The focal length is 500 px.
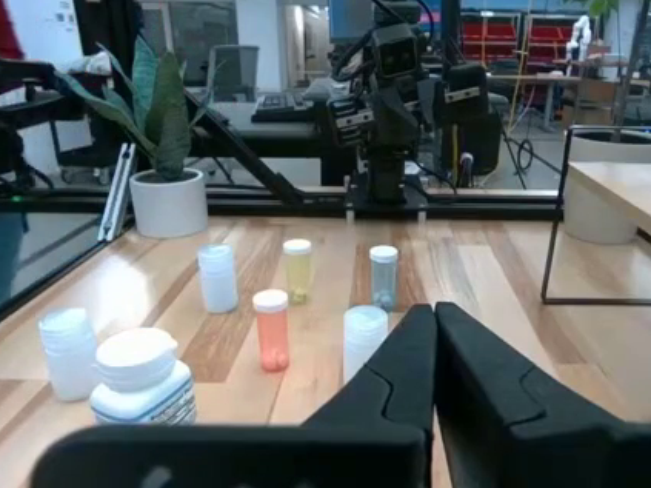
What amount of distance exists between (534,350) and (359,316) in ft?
0.555

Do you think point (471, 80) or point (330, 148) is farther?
point (330, 148)

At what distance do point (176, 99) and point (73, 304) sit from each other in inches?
11.68

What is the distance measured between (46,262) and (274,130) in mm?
656

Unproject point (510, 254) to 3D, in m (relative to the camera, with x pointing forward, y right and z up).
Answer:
(0.612, 0.236, -0.014)

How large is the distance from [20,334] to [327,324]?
0.264 meters

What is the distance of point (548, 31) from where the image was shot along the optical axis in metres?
3.373

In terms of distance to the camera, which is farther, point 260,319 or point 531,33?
point 531,33

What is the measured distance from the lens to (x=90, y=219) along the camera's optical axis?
782 mm

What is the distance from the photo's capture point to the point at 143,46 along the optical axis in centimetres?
70.4

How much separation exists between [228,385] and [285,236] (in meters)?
0.331

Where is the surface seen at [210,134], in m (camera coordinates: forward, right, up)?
(0.801, -0.177, 0.171)

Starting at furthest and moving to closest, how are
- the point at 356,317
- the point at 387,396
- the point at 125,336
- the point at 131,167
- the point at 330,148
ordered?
the point at 330,148
the point at 131,167
the point at 356,317
the point at 125,336
the point at 387,396

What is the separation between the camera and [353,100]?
1.900 feet

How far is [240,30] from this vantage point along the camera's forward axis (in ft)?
11.464

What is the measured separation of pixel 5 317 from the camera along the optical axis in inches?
19.72

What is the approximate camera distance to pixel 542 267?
0.573 m

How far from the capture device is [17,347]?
17.40 inches

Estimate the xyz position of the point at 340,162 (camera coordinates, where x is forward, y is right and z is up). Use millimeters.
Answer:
(1127, 37, 184)

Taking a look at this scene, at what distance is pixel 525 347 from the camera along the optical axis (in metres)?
0.416

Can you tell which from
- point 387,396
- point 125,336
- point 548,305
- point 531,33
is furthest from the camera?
point 531,33

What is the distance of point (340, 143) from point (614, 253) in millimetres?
382

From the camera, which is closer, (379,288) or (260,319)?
(260,319)
